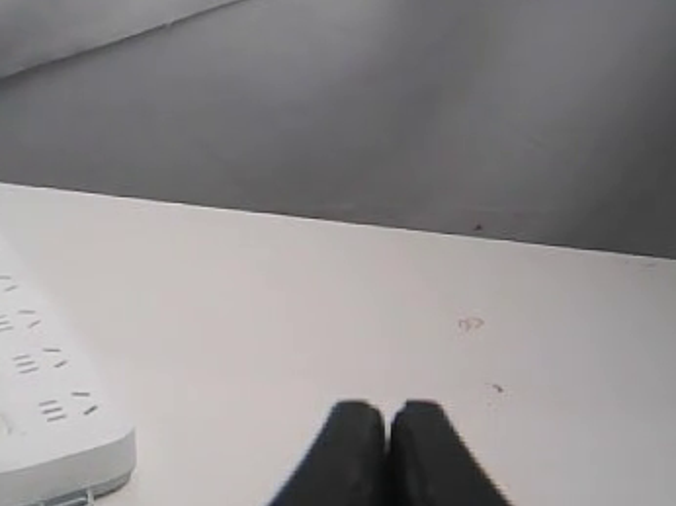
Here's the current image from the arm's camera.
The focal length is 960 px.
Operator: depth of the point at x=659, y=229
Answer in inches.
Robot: 39.8
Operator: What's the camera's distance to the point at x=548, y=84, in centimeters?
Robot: 95.0
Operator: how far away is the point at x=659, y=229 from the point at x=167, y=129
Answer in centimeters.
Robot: 52.4
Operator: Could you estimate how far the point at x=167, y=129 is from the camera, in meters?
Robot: 0.989
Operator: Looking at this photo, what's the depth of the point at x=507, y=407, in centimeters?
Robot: 51.6
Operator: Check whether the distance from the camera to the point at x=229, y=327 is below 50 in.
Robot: yes
